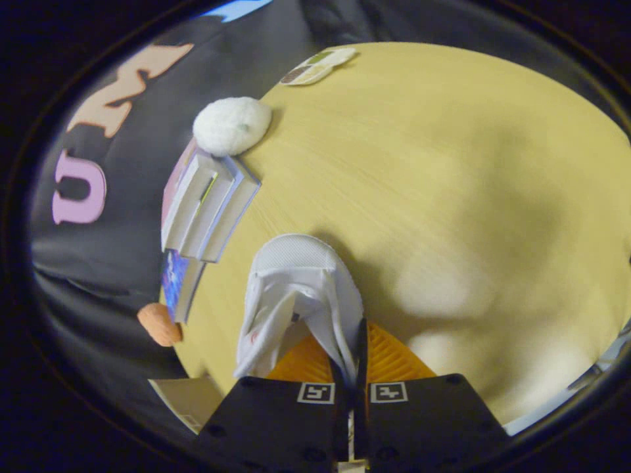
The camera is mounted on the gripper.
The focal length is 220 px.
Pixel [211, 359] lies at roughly 32.4 centimetres from the camera.
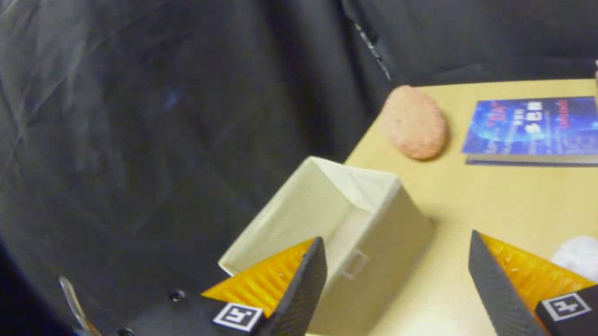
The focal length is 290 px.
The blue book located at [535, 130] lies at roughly 35.2 centimetres from the camera.
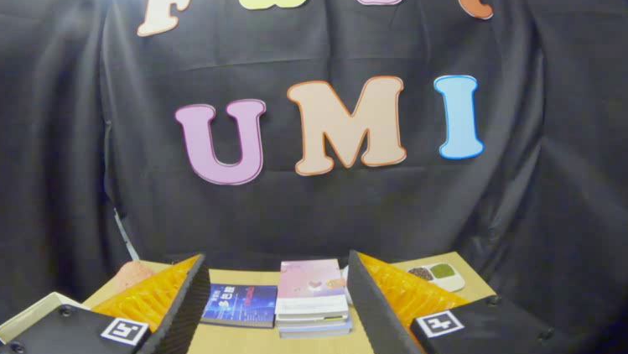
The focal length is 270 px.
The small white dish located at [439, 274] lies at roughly 68.3 centimetres from the camera.
